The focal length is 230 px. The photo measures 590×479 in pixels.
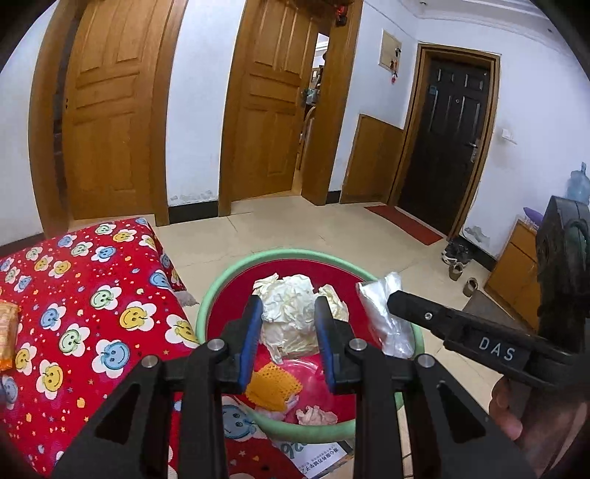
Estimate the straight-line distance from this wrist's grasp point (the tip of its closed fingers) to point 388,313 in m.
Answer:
0.08

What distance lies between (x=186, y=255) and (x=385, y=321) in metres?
1.17

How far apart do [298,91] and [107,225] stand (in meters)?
1.98

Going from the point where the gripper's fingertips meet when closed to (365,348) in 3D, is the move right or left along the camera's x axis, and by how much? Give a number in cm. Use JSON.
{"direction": "right", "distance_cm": 2.8}

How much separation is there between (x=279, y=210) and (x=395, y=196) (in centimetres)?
148.2

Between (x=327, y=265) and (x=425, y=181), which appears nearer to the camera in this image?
(x=327, y=265)

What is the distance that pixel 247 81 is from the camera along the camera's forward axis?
132.5cm

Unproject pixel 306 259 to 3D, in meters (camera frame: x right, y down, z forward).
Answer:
(0.021, 0.023, 0.321)

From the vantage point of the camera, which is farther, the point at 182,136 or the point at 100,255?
the point at 182,136

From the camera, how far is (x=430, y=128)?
1871 millimetres

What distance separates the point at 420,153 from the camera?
80.82 inches

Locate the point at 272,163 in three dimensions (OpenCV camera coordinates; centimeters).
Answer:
(-17.5, -71.4, 192.9)

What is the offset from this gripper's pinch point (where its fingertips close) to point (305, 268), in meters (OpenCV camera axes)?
(0.020, 0.000, 0.193)

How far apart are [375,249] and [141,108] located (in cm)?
186.7

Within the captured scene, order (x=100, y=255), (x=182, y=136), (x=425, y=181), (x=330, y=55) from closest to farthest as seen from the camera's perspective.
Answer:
(x=100, y=255) → (x=182, y=136) → (x=330, y=55) → (x=425, y=181)

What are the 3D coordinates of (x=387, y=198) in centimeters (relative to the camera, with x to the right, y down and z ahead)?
(111.1, -53.8, 246.1)

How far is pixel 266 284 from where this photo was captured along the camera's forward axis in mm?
137

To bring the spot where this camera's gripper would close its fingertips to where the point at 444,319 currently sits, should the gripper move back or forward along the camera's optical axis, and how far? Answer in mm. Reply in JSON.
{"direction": "back", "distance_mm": 28}

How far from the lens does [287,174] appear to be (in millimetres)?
2114

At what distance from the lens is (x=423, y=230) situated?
1.98 meters

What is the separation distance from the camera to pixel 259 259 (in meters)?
0.29

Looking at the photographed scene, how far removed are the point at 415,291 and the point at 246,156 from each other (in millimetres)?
1553

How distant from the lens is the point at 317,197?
198.9cm

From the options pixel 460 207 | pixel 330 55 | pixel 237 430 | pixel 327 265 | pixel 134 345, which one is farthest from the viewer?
pixel 460 207

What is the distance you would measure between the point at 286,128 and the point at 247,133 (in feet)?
1.39

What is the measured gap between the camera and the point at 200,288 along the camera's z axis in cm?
95.2

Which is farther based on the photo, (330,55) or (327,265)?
(330,55)
